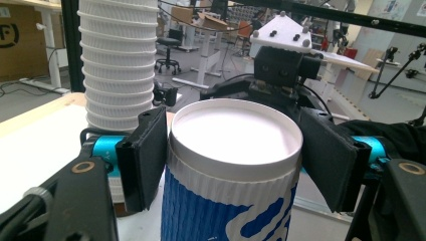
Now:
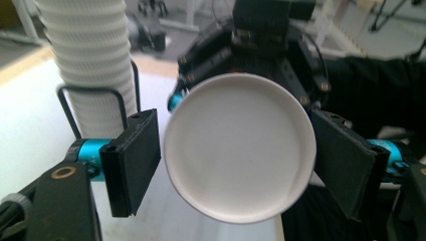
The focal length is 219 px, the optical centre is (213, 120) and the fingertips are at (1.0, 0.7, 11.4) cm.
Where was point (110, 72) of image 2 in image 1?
[132, 118]
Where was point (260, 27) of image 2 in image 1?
[275, 77]
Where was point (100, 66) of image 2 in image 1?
[125, 113]
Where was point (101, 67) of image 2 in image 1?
[126, 114]
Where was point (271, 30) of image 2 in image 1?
[284, 82]
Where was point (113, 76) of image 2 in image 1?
[134, 122]
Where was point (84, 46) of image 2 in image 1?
[115, 94]
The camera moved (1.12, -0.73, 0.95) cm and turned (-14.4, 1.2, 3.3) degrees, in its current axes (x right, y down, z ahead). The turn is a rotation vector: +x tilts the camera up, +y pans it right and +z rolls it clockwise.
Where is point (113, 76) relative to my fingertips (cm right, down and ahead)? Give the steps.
Same point in image 1: (134, 122)
Lens distortion: small, but there's too little parallax to triangulate reliably
Depth by eye ≈ 24.3 cm
Right of the camera = (x - centre x) × depth / focal length = (113 - 213) × 24.3 / 219 = -11.1 cm
Down from the camera = (y - centre y) × depth / focal length = (76 - 120) × 24.3 / 219 = -4.9 cm
From the fingertips = (right, down, depth) - fingertips = (-11.1, -4.9, 24.3) - (1.0, 0.7, 11.4) = (-12.1, -5.6, 12.9) cm
Between the fingers? no
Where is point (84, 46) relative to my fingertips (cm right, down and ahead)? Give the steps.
Same point in image 1: (115, 94)
Lens distortion: small
Without the rotation = (115, 94) rotated by (14.4, -1.2, -3.3) degrees = (100, 41)
Parallax in x = 100 - 84 = 16 px
Pixels from centre = 100 - 213 = -113 px
Depth = (focal length × move right - pixels from centre × move ahead) / parallax = (219 × 1.12 - (-113) × 0.95) / 16 = (245.28 - (-107.35)) / 16 = 352.63 / 16 = 22.0 cm
Right of the camera = (x - centre x) × depth / focal length = (84 - 213) × 22.0 / 219 = -13.0 cm
Down from the camera = (y - centre y) × depth / focal length = (46 - 120) × 22.0 / 219 = -7.4 cm
From the fingertips = (right, down, depth) - fingertips = (-13.0, -7.4, 22.0) - (1.0, 0.7, 11.4) = (-14.0, -8.1, 10.6) cm
Between the fingers? no
